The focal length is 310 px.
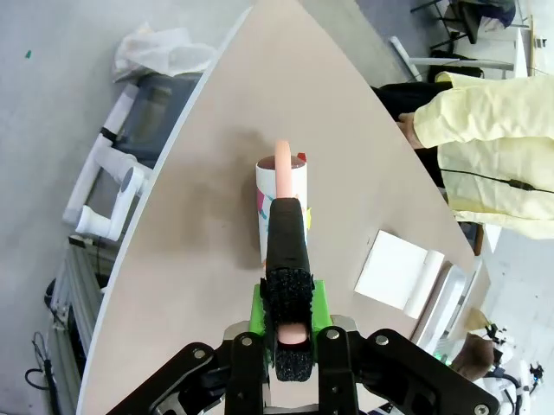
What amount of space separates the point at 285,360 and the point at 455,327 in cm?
217.1

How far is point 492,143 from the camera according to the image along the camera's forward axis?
55.0 centimetres

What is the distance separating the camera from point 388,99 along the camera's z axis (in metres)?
0.76

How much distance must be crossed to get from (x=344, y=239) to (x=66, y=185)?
0.92 metres

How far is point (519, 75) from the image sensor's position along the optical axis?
1128 mm

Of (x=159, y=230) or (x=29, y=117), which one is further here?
(x=29, y=117)

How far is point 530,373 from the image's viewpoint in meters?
0.84

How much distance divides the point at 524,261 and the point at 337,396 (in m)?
4.09

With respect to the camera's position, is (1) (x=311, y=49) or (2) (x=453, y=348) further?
(2) (x=453, y=348)

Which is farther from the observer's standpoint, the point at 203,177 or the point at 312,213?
the point at 312,213

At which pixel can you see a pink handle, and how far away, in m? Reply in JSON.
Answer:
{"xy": [279, 181], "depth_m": 0.207}

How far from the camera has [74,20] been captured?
0.68 m

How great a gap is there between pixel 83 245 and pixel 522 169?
3.975 ft

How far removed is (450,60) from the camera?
70.70 inches

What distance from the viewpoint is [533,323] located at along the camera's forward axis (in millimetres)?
2647

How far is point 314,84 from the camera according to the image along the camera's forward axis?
0.30 m

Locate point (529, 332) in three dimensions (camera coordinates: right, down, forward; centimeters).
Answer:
(283.7, 125.9, 265.4)

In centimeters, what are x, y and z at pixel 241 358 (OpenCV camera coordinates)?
(-1.4, 4.5, 9.8)
